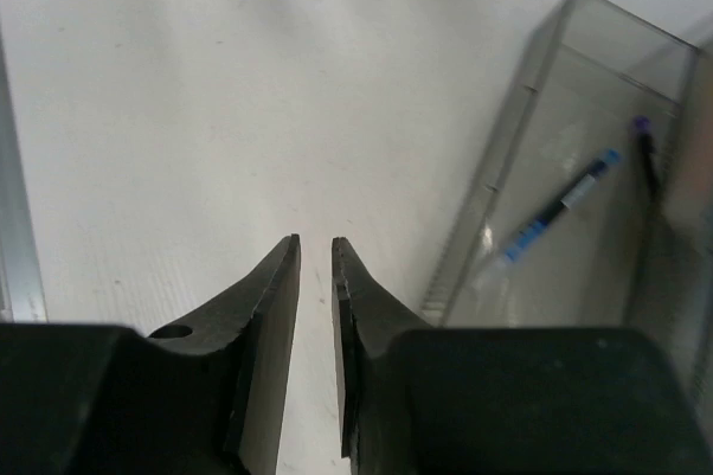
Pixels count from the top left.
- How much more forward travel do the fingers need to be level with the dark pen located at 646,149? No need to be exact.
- About 15 centimeters, forward only.
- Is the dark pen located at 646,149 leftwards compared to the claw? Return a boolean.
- False
